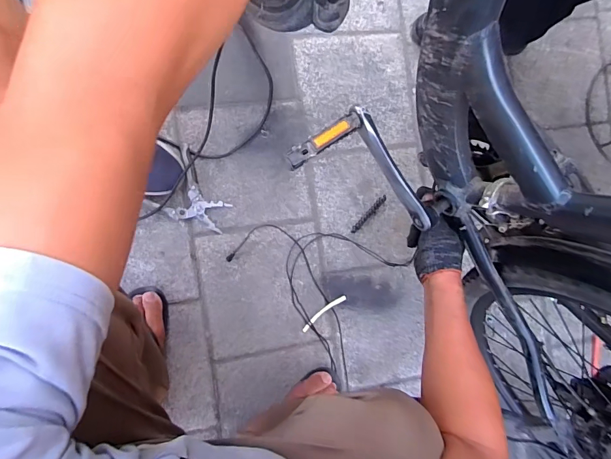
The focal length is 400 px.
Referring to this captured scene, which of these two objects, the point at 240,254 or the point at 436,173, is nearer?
the point at 436,173

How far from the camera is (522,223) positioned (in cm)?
50.1

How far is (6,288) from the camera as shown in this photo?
0.166 meters

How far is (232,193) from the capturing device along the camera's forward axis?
0.806 m

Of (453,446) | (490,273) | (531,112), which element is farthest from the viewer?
(531,112)

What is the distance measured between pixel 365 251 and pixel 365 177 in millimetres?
157

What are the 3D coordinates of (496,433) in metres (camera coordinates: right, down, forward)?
(0.219, 0.234, 0.455)

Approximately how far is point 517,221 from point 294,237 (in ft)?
1.417

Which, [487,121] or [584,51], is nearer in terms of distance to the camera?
[487,121]

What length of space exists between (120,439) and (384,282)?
55.6 centimetres

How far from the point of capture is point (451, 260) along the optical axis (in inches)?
22.72

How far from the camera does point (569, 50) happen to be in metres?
0.916

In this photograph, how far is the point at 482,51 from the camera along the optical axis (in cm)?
39.9

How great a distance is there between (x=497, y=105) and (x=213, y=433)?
0.746 metres

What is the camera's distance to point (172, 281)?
775 mm

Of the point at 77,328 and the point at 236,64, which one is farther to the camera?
the point at 236,64

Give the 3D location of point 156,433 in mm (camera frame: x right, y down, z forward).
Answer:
(-183, 251, 493)

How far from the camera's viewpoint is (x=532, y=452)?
34.99 inches

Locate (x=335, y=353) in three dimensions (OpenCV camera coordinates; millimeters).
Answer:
(62, 258, 830)

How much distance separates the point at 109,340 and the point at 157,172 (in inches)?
14.45

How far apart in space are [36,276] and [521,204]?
48.1 cm

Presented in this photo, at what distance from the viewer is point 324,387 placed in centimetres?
79.5

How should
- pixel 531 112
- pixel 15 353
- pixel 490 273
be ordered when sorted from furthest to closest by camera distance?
pixel 531 112 > pixel 490 273 > pixel 15 353
